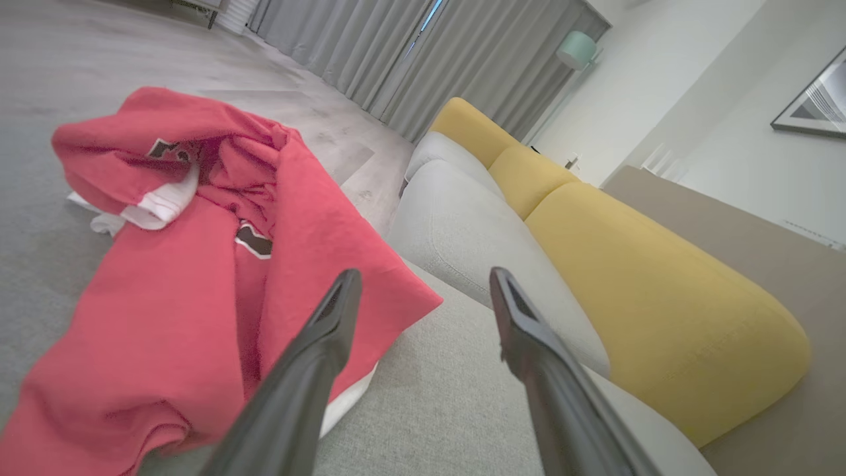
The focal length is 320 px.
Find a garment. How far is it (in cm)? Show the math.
Location: (245, 232)
Edges: (207, 443), (265, 119)
Size in the image = √((265 - 207)² + (443 - 119)²) = 329 px
Real size ≈ 18.7 cm
Depth = focal length · real size / size in the image = 320 · 18.7 / 329 = 18.2 cm
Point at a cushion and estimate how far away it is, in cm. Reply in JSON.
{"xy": [459, 233], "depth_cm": 75.3}
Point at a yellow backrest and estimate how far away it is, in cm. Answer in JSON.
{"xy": [527, 174], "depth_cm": 196.2}
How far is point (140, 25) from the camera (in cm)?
149.9
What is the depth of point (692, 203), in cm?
124.5
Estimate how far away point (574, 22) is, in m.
3.020
